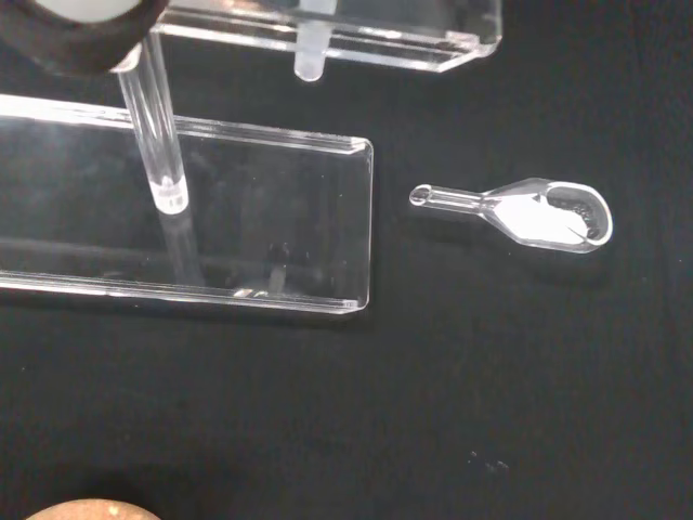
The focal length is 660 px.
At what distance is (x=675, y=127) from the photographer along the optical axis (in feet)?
1.29

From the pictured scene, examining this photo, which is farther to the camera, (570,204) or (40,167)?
(570,204)

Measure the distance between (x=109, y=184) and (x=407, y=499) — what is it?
0.669ft

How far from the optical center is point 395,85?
373 mm

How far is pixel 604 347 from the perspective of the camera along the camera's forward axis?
1.106 ft

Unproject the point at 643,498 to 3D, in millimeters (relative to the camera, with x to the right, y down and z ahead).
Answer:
(138, 112, 313)

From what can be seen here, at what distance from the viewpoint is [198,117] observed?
0.35 metres

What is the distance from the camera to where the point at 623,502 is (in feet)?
1.02

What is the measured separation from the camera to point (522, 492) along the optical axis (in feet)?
1.00

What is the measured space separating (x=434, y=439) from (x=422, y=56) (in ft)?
0.65

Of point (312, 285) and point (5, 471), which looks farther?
point (312, 285)

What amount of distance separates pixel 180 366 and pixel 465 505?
143 millimetres

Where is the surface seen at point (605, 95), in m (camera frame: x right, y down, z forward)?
(0.151, -0.097, 0.393)

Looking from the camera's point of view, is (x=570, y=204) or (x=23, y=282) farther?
(x=570, y=204)

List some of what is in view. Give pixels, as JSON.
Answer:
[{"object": "small clear scoop", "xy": [520, 211]}]

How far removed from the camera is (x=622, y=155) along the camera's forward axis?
380mm

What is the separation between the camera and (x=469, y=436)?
31.0 cm

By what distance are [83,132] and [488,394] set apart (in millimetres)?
237
